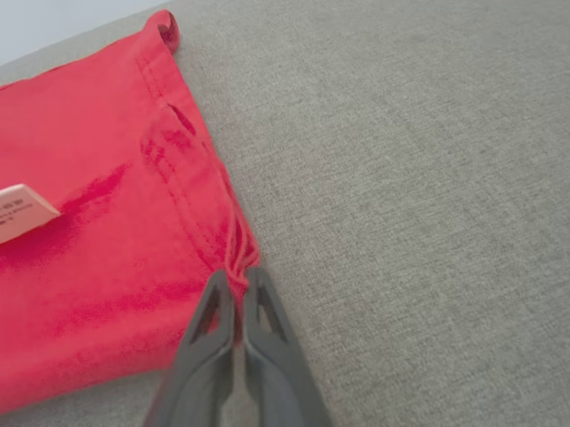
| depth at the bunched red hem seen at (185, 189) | 151 millimeters |
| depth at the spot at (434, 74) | 184 millimeters |
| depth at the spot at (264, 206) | 146 millimeters |
